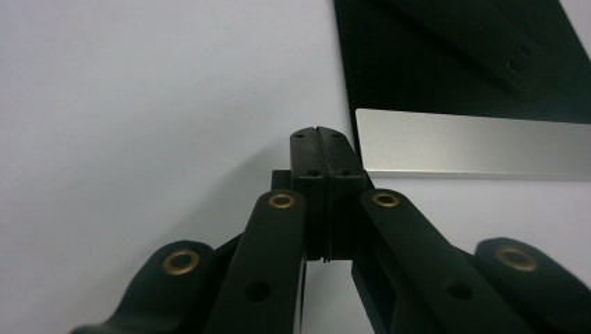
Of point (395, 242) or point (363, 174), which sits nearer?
point (395, 242)

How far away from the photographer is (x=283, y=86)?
13.3 centimetres

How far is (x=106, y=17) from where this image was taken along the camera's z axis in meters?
0.13

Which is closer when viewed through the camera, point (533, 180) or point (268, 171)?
point (268, 171)

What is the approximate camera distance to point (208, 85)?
12.6 centimetres

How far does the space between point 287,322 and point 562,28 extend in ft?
0.84

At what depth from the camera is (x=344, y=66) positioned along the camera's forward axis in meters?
0.15

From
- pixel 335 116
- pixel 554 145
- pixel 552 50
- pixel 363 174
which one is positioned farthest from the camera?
pixel 552 50

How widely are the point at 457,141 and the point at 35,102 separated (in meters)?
0.17

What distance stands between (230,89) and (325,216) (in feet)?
0.24

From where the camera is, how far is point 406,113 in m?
0.14

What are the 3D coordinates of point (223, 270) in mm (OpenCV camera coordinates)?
(-16, 23, 66)

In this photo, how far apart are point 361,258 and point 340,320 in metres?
0.04

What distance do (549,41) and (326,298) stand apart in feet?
0.69

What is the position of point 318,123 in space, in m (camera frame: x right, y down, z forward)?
(0.010, -0.019, 0.130)

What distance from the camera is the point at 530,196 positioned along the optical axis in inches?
5.47

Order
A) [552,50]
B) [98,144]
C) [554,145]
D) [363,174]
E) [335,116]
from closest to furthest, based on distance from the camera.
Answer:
[363,174], [98,144], [335,116], [554,145], [552,50]

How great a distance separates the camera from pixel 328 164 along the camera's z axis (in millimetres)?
89

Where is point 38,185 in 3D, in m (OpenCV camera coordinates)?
(-0.083, 0.006, 0.097)

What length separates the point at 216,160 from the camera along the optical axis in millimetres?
113

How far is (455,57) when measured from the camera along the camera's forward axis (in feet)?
0.54

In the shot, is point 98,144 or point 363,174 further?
point 98,144

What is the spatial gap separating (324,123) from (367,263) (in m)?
0.07
